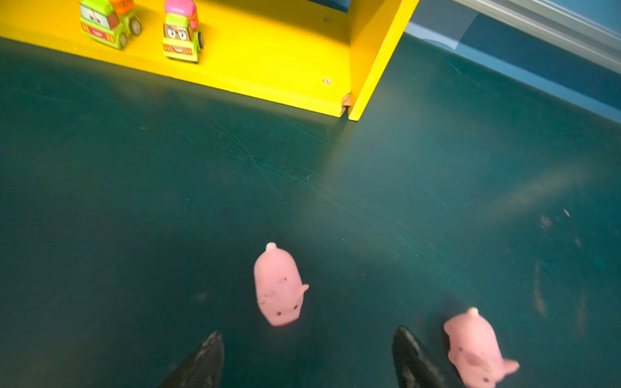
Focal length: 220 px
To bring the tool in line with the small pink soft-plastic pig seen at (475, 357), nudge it right.
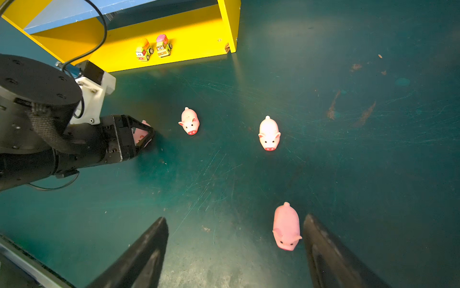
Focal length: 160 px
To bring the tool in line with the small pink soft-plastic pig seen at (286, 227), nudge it right.
